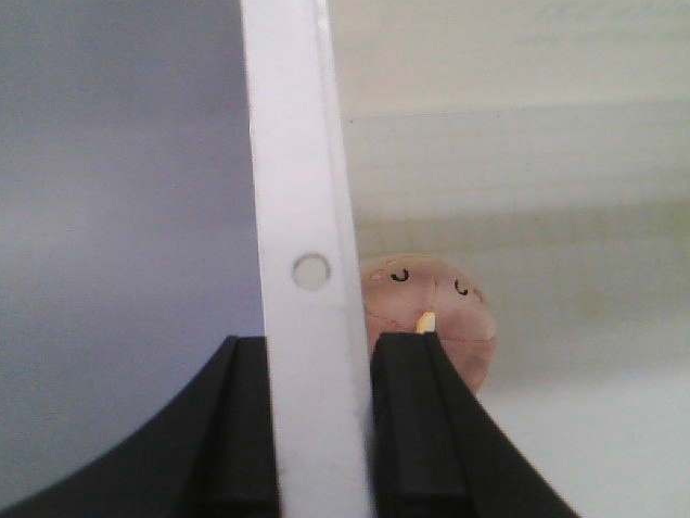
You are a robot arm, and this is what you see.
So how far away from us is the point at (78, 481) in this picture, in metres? About 0.069 m.
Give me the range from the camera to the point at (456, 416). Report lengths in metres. About 0.086 m.
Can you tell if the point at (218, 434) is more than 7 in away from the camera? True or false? False.
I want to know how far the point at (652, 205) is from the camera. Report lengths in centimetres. About 37.5 cm.
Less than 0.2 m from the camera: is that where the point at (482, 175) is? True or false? False.
